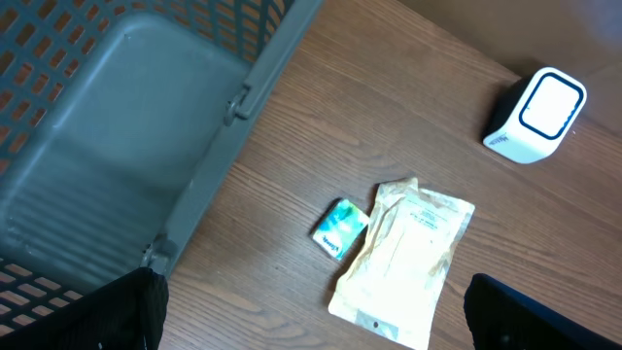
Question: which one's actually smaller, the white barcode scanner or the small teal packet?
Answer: The small teal packet

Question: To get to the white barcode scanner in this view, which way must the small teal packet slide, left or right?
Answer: Right

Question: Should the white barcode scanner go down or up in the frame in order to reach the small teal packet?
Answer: Down

